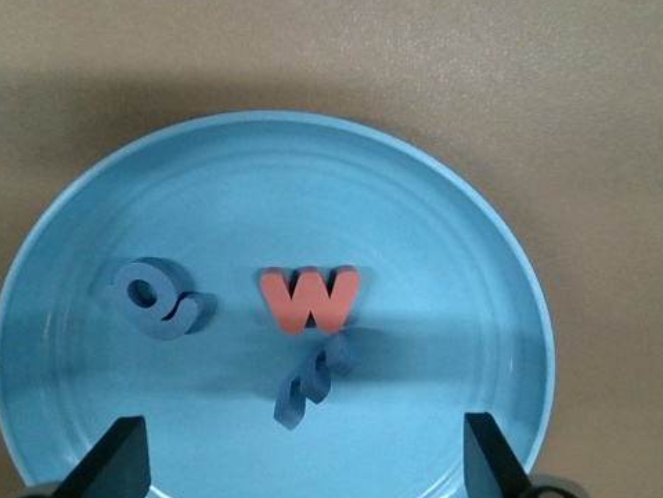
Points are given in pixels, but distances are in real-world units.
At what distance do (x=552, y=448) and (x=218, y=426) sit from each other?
14.0 cm

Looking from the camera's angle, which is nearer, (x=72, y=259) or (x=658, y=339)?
(x=72, y=259)

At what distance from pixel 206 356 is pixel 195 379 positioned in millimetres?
11

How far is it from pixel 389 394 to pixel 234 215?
3.66 inches

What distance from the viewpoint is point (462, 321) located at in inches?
8.01

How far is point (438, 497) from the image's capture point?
0.218 m

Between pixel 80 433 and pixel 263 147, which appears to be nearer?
pixel 263 147

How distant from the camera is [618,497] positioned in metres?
0.233

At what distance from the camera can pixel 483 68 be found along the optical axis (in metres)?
0.184

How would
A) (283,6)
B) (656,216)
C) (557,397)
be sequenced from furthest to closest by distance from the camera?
(557,397), (656,216), (283,6)

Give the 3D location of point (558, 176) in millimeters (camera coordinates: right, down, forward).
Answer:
(84, -27, 194)

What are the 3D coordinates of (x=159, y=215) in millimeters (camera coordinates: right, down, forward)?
(-61, -12, 191)

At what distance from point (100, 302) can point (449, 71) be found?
0.498 feet

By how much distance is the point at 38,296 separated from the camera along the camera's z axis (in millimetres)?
187

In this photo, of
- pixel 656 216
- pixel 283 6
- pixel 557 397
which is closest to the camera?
pixel 283 6

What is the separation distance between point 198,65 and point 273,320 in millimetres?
96

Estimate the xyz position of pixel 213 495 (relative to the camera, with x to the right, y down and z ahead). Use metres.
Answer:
(-0.048, 0.101, 0.224)

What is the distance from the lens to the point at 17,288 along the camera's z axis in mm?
180

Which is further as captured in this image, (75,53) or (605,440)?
(605,440)

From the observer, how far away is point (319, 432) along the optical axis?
21.8cm

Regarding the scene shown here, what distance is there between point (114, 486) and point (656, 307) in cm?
20.0

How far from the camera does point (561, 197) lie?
0.644ft

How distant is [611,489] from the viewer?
232 mm
